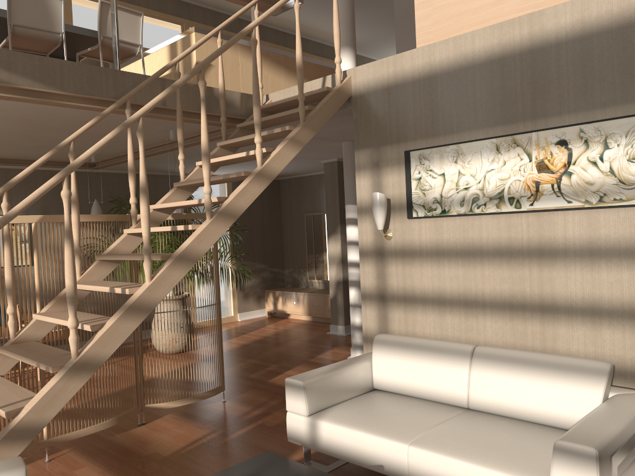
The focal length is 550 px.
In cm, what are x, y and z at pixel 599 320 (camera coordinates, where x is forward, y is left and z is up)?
(311, -159, -46)

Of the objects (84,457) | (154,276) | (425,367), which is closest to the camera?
(154,276)

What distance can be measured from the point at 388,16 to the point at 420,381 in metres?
7.83

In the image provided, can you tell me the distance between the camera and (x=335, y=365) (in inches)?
140

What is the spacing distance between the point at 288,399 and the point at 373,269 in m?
1.32

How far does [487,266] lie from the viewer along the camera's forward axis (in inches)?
140

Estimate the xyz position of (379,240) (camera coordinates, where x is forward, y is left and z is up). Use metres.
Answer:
(4.16, -0.47, -0.02)

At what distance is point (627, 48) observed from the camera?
2949 mm

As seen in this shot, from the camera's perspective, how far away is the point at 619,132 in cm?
298

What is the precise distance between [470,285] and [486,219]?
0.45 m

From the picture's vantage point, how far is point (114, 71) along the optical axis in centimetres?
402

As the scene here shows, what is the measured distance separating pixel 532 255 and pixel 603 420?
120cm

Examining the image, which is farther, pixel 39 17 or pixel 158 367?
pixel 158 367

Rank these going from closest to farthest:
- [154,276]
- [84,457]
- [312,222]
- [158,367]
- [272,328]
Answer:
[154,276], [84,457], [158,367], [272,328], [312,222]

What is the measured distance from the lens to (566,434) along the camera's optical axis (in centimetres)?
226

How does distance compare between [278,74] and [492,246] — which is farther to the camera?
[278,74]

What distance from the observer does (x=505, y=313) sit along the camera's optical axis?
3491 millimetres

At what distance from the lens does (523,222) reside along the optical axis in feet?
11.1

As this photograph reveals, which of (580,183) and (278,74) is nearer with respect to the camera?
(580,183)

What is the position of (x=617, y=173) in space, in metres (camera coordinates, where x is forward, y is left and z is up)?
(3.00, -1.63, 0.35)

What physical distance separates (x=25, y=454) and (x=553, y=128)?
4.06 meters

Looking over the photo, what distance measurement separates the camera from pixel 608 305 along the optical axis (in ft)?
10.1

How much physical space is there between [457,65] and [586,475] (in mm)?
2570
